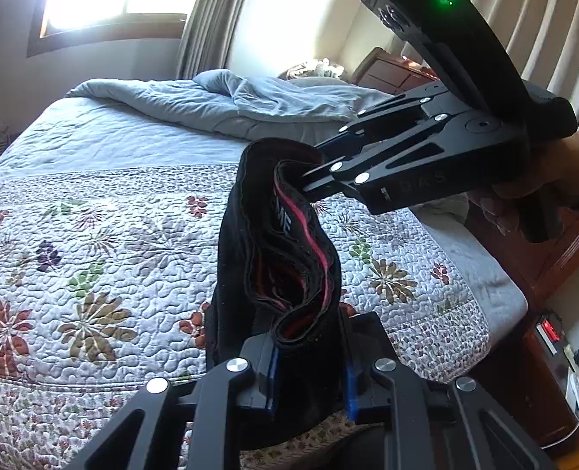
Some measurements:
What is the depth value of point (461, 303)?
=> About 23.0 inches from the camera.
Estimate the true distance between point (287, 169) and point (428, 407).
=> It's about 5.5 inches.
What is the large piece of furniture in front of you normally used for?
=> Sleeping or resting
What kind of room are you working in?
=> You are in a bedroom.
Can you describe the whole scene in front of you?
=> A bed with a floral quilted cover and rumpled light blue bedding fills most of the view, with curtains and a window behind it. A piece of dark fabric with a reddish trim is held up in front of the bed, between black grippers. A hand is holding the gripper on the right.
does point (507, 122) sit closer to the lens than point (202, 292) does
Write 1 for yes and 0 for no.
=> 1
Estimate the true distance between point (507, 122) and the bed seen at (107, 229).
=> Roughly 25.4 inches in a straight line.
